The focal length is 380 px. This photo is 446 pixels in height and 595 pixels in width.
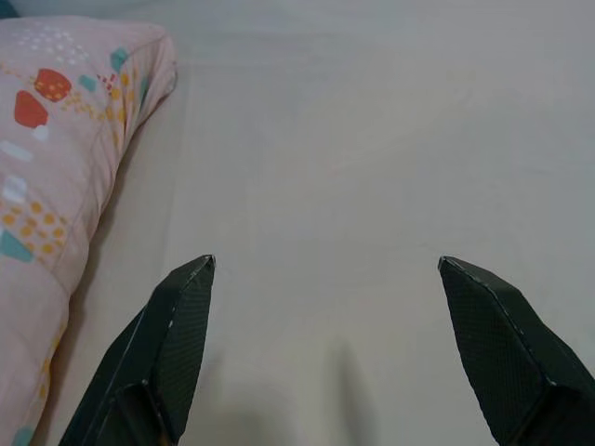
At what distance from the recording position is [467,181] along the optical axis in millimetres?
290

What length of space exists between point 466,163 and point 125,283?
0.286 m

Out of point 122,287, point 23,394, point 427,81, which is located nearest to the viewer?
point 23,394

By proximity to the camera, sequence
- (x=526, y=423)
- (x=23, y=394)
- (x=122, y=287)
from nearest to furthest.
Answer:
1. (x=526, y=423)
2. (x=23, y=394)
3. (x=122, y=287)

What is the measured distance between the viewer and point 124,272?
0.296 metres

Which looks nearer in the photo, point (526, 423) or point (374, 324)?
point (526, 423)

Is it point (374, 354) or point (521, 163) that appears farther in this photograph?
point (521, 163)

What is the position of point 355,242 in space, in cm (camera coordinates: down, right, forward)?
(1.7, 4.2, 27.2)

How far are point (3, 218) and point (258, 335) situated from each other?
0.577 ft

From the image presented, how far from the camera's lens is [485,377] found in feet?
0.279

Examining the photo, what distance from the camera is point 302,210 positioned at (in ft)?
0.993

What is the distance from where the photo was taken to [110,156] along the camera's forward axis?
0.349 meters

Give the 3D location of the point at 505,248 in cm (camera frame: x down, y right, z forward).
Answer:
(2.0, 13.6, 24.5)

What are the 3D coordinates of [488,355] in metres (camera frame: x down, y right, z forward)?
(0.031, 0.043, 0.084)

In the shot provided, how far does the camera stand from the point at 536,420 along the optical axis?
0.226 ft

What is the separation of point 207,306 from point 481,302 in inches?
2.72

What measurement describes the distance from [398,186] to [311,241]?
0.084 m

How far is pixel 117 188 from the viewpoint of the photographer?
0.372m

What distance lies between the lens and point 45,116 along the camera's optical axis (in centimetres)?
30.0

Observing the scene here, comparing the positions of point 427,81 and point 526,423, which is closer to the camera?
point 526,423

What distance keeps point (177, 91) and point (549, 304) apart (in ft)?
1.521

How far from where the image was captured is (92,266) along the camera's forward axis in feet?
1.007

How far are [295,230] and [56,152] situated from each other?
0.195 meters
